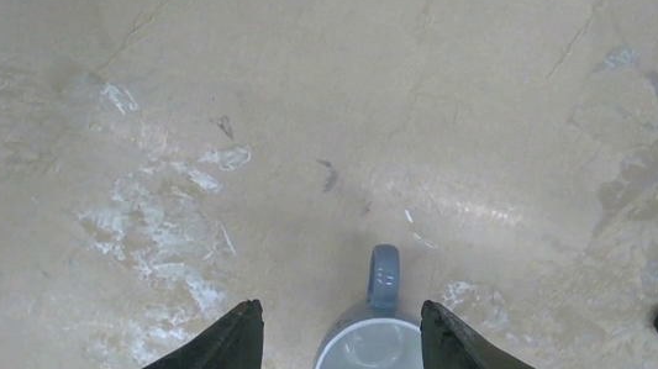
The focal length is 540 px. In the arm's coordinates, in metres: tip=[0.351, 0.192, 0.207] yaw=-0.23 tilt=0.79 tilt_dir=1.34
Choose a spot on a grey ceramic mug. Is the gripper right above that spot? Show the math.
Grey ceramic mug: pixel (384, 348)
Where the gripper would land: (338, 282)
Gap right in the image: about 0.029 m
Gap up in the image: about -0.041 m
Image right, in the arm's axes = (cos(yaw), sin(yaw)) = (cos(-0.23), sin(-0.23)) = (0.974, -0.228)
Image up, in the arm's axes = (-sin(yaw), cos(yaw)) = (0.228, 0.974)
Move = gap right * image right + gap up * image up = 0.029 * (0.974, -0.228) + (-0.041) * (0.228, 0.974) = (0.019, -0.047) m
Goal = tip + move = (0.351, 0.192) + (0.019, -0.047) = (0.370, 0.145) m
Distance to move = sqrt(0.019^2 + (-0.047)^2) = 0.051 m
Lined up (within 0.02 m)? 0.051 >= 0.02, so no
